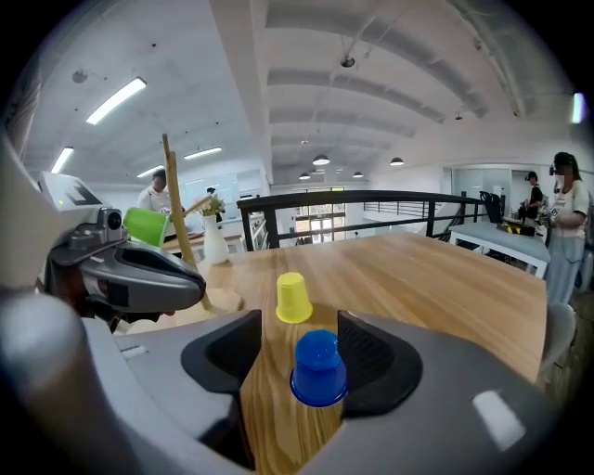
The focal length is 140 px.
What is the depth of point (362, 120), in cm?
360.6
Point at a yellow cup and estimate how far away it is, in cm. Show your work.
Position in the image: (293, 305)
Opposite edges: (277, 298), (307, 298)
Size in the image = 307 - 277 = 30 px
Physical size ≈ 5.4 cm
Distance from the camera = focal length × physical size / size in the image = 140 × 5.4 / 30 = 25.2 cm
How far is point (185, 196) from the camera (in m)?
4.350
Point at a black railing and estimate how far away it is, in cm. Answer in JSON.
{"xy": [266, 205], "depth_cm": 77.6}
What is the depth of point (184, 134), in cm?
302.9
